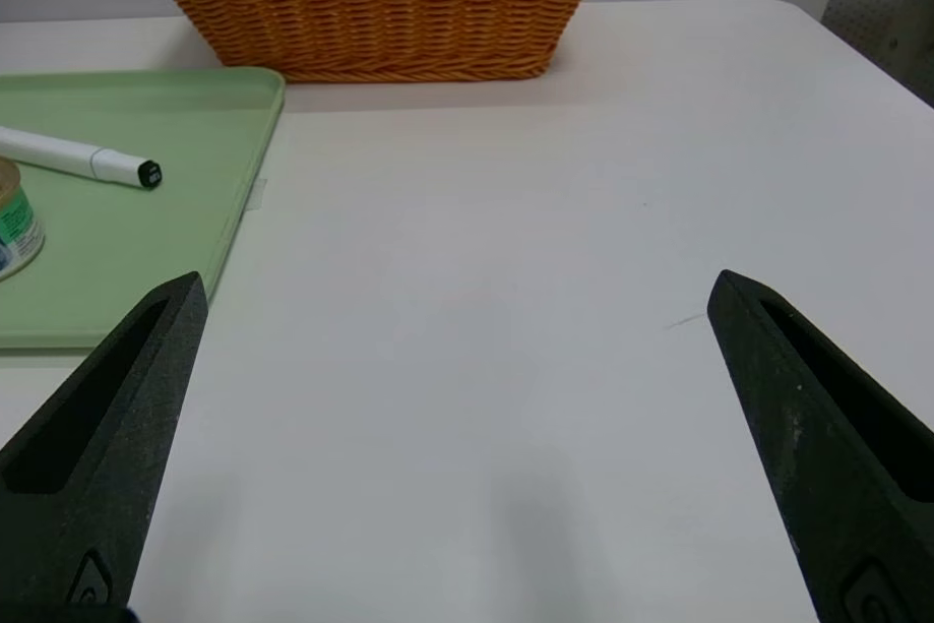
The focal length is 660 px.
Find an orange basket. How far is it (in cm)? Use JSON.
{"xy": [327, 15], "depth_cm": 41.0}
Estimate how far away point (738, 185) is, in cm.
34.4
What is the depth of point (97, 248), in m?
0.323
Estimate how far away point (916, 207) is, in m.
0.321
